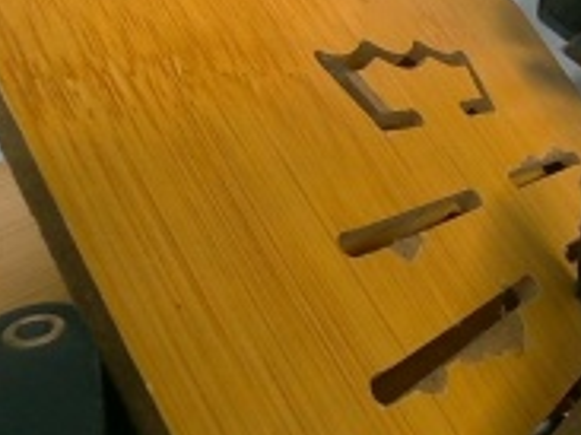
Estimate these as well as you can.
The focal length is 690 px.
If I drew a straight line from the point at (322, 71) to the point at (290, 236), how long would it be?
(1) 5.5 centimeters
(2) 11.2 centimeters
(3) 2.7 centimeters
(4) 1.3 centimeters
3

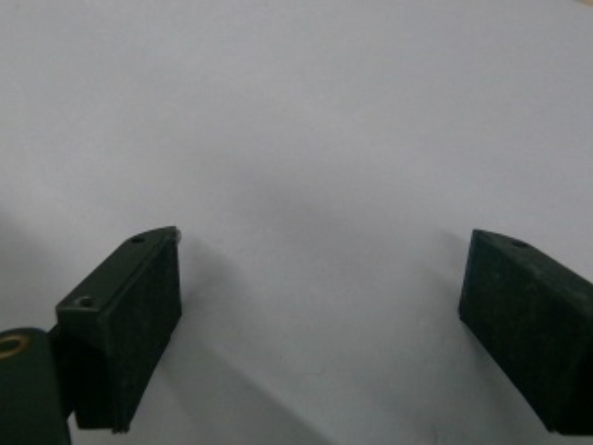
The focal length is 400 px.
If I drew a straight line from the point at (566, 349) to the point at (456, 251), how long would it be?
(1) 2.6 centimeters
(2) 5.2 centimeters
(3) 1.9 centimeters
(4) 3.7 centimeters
2

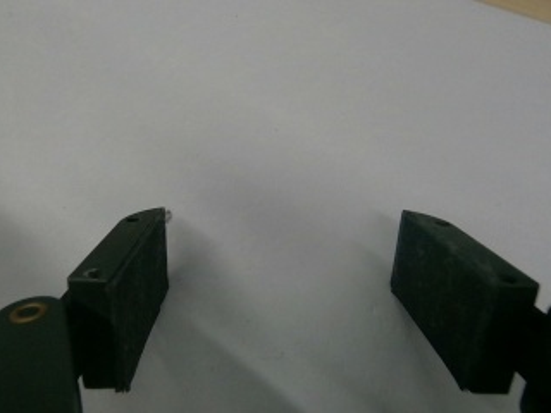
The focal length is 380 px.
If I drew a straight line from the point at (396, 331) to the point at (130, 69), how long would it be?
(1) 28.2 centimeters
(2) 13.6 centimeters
2

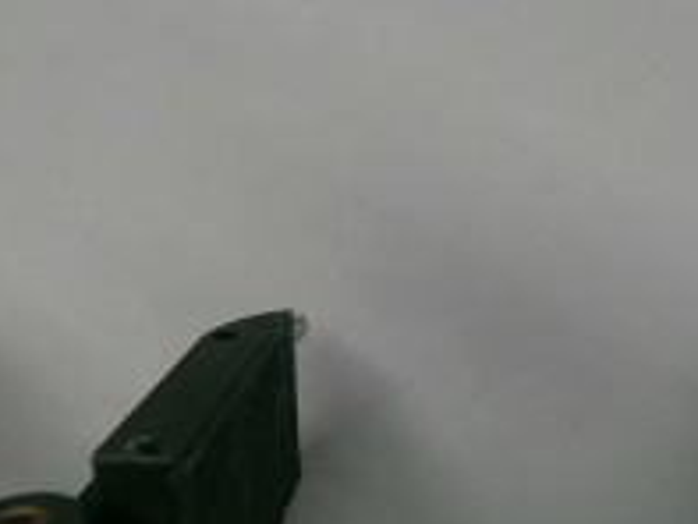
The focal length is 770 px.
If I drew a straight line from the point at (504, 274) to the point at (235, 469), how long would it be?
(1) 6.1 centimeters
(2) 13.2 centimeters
1

